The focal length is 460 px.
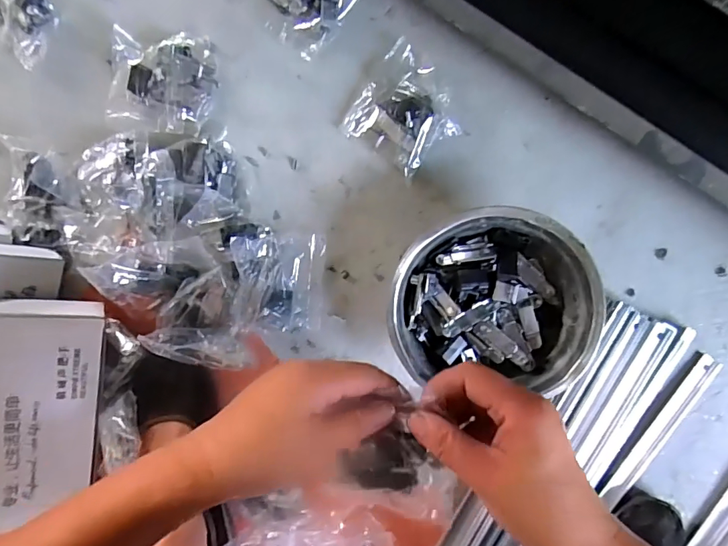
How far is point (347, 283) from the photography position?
1.543 feet

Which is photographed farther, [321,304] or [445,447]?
[321,304]

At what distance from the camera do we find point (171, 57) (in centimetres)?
44.2

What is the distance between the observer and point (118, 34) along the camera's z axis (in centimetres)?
43.5

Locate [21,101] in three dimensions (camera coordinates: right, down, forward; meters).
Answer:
(-0.343, -0.172, 0.464)

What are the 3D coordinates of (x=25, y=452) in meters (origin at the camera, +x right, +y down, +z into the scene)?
(-0.310, 0.165, 0.424)

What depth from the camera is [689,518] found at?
47.2cm

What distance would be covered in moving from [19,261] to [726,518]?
0.735 metres

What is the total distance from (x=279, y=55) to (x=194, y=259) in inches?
8.47

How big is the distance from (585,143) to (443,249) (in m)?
0.169

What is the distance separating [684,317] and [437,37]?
36.5 centimetres

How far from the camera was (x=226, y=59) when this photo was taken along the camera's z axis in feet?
1.494

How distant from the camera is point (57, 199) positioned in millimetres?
453

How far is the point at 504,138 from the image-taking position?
1.479 feet

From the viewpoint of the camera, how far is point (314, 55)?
44.7 centimetres

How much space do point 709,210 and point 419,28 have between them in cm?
32.6

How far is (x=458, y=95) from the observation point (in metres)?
0.448

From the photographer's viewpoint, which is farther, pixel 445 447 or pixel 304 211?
pixel 304 211

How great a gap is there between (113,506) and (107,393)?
256 millimetres

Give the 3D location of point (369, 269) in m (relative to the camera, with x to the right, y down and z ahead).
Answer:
(0.006, -0.003, 0.469)
